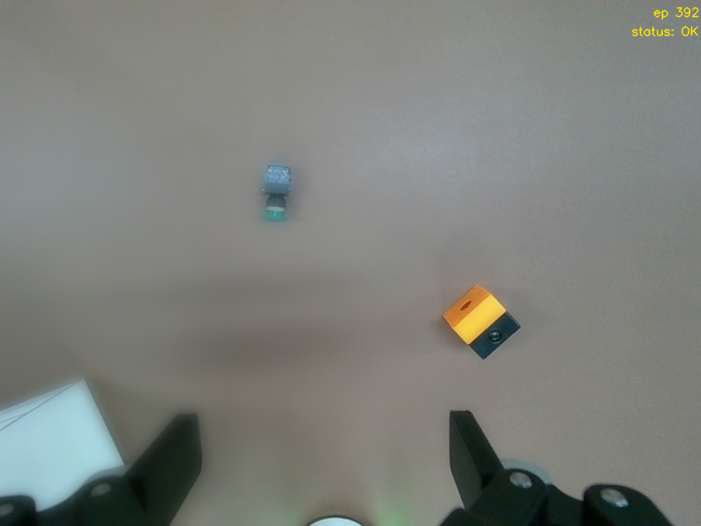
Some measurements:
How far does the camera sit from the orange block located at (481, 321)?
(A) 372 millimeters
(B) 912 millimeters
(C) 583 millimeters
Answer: C
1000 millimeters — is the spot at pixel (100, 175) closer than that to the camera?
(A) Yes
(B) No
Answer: A
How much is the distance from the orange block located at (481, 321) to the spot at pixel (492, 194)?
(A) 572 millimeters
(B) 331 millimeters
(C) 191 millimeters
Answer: C
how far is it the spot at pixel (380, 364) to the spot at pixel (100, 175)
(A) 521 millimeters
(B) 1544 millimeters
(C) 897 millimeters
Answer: A
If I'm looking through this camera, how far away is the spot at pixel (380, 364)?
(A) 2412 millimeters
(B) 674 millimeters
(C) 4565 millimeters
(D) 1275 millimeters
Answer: B
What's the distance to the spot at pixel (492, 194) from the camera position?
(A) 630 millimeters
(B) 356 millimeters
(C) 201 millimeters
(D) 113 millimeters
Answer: A
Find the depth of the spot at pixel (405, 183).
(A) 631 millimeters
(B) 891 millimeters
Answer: A
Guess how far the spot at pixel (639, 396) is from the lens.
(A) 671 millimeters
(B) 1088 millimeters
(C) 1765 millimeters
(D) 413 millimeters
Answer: A
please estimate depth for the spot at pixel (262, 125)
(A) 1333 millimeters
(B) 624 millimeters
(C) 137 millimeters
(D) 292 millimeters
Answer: B
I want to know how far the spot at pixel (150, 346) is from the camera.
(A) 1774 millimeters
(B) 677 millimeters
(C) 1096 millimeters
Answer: B
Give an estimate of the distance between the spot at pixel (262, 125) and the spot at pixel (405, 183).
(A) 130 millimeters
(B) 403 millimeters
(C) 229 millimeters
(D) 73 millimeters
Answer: C
